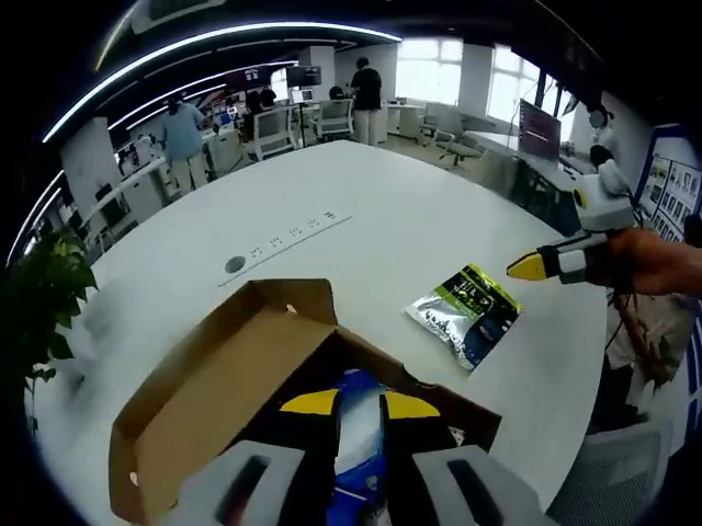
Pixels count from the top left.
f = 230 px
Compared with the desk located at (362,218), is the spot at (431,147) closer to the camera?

no

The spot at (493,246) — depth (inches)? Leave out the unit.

15.8

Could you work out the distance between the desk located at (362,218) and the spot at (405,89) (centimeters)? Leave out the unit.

472.0

